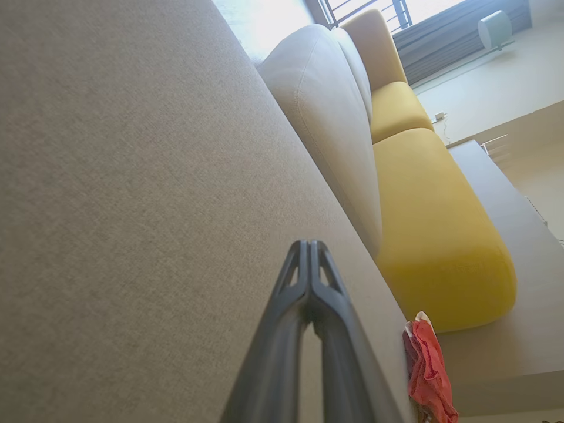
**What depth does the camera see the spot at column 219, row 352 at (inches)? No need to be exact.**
7in

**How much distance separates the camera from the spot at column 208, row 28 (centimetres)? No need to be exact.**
32cm

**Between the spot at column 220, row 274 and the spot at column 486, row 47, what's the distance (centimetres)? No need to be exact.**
371cm

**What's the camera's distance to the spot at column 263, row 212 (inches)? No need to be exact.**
11in

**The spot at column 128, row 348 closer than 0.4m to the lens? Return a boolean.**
True

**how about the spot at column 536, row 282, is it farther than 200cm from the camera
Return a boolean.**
False

